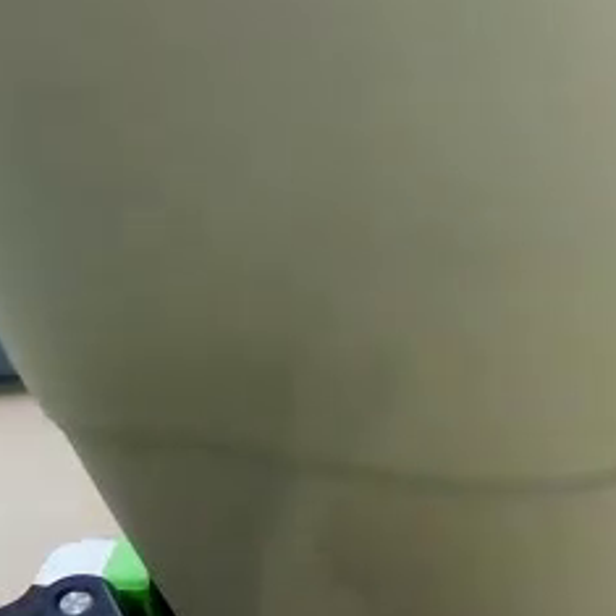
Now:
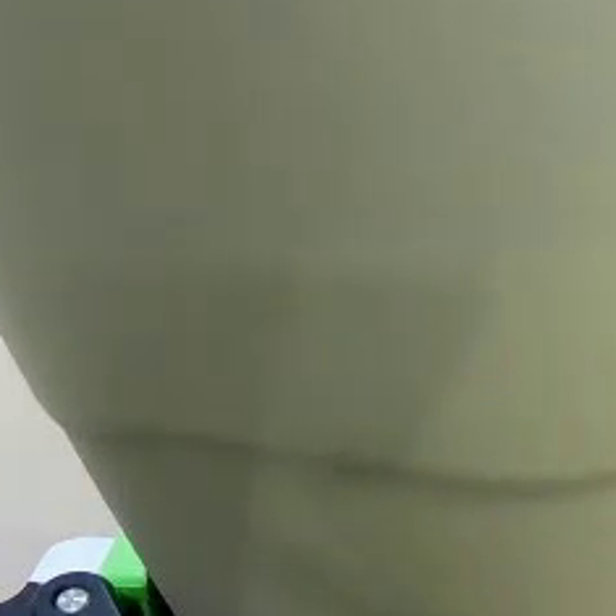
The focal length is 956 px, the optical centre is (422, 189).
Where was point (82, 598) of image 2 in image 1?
on the gripper
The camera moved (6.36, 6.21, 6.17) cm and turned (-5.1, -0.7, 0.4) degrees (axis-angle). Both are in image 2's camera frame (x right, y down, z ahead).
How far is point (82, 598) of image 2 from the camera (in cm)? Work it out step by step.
Same point in image 1: it moves with the camera, so can't triangulate
Estimated depth ≈ 9.7 cm
